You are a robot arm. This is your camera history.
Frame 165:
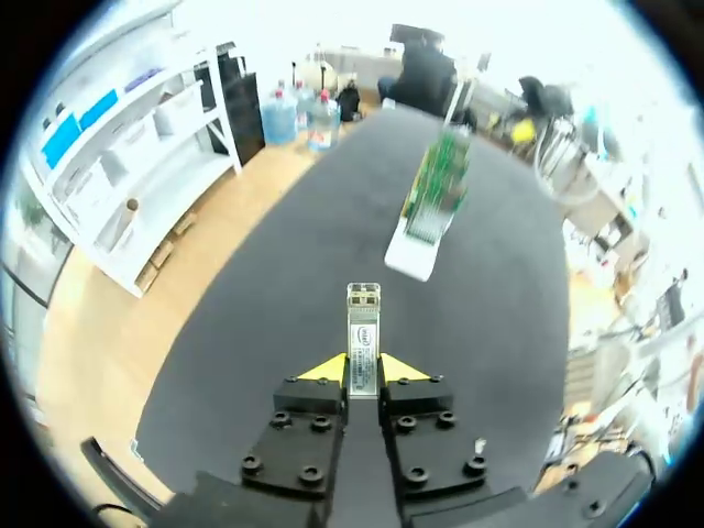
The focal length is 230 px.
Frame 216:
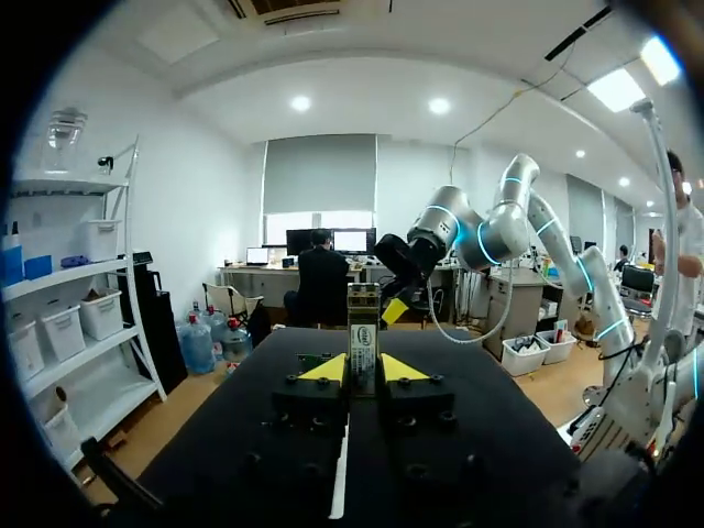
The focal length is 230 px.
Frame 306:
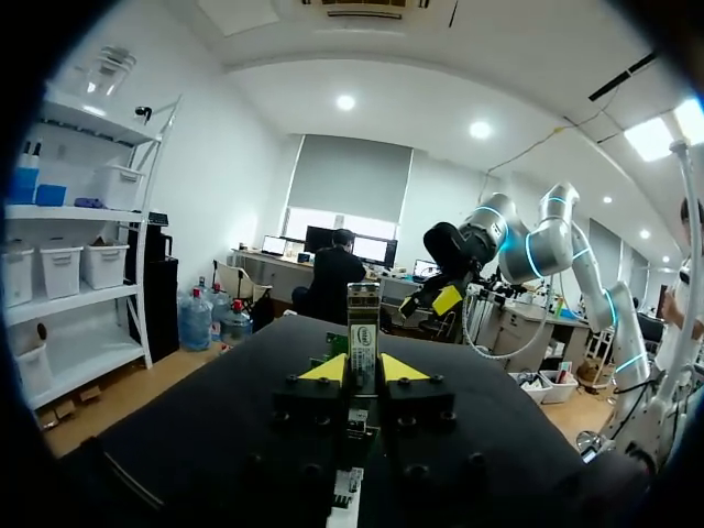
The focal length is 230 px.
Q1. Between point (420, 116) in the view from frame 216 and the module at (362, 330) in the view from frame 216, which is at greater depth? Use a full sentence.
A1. Out of point (420, 116) in the view from frame 216 and the module at (362, 330) in the view from frame 216, the one further from the camera is point (420, 116) in the view from frame 216.

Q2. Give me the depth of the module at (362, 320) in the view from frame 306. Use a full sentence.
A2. Looking through the camera, the module at (362, 320) in the view from frame 306 is about 10.9cm away.

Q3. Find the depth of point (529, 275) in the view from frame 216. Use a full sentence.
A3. Seen from the camera, point (529, 275) in the view from frame 216 lies at a depth of 201.1cm.

